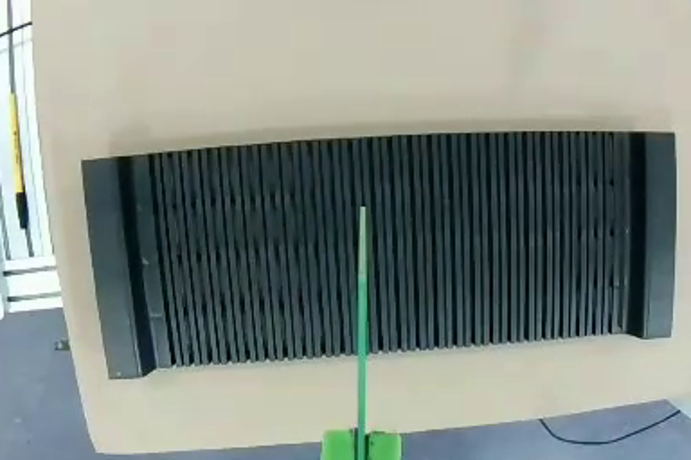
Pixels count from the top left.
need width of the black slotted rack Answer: 17.5cm
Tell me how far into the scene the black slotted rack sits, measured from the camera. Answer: 50.9cm
